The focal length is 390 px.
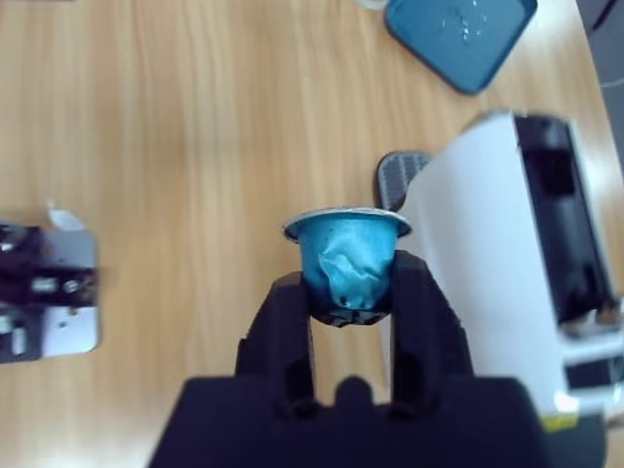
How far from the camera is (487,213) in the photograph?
255 mm

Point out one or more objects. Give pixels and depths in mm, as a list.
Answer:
- crumpled blue foil capsule [347, 263]: 105 mm
- glossy white coffee machine [518, 247]: 241 mm

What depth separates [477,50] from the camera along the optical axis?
561mm

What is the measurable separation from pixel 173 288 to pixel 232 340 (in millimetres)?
75

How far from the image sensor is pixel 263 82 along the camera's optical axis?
0.478m

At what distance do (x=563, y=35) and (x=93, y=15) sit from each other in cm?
63.9

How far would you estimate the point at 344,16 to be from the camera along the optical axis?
1.739ft

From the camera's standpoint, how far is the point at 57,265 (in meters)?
0.349

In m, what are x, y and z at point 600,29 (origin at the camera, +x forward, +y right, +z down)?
(1.819, 1.343, -0.954)

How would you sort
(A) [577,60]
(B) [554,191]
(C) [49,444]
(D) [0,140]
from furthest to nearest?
(A) [577,60] → (D) [0,140] → (C) [49,444] → (B) [554,191]

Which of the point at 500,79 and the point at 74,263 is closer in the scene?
the point at 74,263

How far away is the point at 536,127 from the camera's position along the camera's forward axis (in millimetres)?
261

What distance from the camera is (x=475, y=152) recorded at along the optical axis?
0.266m

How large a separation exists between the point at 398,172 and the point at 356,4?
0.241 meters

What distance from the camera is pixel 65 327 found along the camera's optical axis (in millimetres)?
356

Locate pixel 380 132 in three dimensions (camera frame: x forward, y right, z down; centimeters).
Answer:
(49.2, 8.4, -12.2)

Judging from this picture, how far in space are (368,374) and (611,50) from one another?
7.124ft

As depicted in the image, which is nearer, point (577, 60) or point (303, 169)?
point (303, 169)
